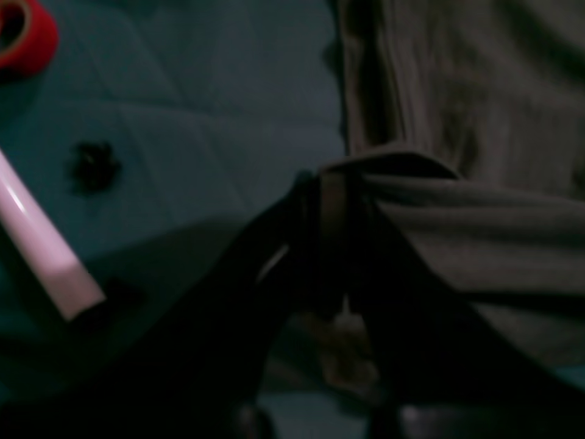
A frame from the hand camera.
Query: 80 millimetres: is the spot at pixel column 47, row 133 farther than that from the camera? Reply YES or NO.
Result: YES.
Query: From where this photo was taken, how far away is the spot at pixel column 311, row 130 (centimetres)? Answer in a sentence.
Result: The camera is separated from the spot at pixel column 311, row 130 by 17.8 centimetres.
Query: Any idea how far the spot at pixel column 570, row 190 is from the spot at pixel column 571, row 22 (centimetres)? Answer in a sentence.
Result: distance from the spot at pixel column 570, row 190 to the spot at pixel column 571, row 22 is roughly 10.1 centimetres
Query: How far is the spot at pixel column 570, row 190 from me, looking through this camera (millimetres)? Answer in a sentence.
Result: The spot at pixel column 570, row 190 appears at a camera distance of 159 millimetres.
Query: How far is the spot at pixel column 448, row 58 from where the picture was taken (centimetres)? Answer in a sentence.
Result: The camera sees the spot at pixel column 448, row 58 at a depth of 17.7 centimetres.
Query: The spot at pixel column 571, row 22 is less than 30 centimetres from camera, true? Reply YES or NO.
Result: YES.
